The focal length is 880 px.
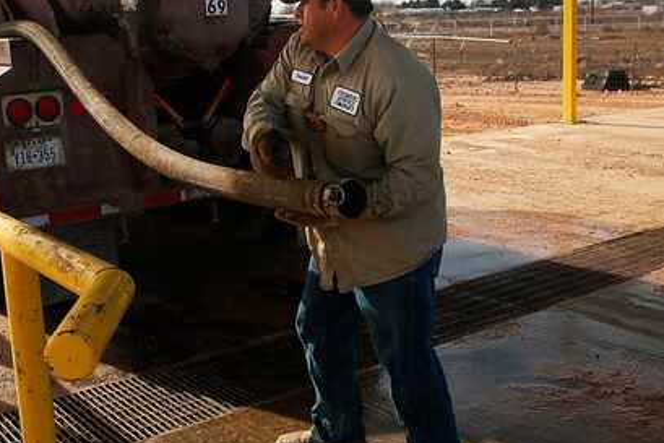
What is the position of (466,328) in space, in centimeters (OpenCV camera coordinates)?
(75, 60, 496)

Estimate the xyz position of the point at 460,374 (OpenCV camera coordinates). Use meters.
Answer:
(0.63, 0.74, 4.34)

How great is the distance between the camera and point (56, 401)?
412 cm

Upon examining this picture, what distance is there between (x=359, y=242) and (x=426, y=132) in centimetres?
44

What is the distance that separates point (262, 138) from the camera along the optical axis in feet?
9.87

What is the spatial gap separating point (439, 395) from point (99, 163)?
257 cm

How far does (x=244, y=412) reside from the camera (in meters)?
3.97

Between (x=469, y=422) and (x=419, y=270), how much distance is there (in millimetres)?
1068

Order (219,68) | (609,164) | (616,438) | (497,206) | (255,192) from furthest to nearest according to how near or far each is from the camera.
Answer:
(609,164) > (497,206) > (219,68) > (616,438) > (255,192)

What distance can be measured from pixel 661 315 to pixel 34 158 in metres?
3.60

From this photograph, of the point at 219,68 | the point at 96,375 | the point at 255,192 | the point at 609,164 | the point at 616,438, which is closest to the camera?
the point at 255,192

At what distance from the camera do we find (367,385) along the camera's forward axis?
424 cm

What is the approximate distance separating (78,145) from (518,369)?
260cm

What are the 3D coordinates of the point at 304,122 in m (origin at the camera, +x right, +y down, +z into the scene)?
(-0.10, -0.36, 3.19)

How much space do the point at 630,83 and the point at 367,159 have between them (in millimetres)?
18153

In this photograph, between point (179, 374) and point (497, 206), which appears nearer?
point (179, 374)

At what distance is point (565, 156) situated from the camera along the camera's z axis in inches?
411

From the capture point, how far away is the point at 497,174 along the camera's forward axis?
9467mm

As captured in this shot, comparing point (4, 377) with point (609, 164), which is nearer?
point (4, 377)

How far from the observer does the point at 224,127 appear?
5731 millimetres

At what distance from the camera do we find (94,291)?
2.17m

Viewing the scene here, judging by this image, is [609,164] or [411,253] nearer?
[411,253]

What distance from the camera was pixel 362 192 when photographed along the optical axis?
2.73 m
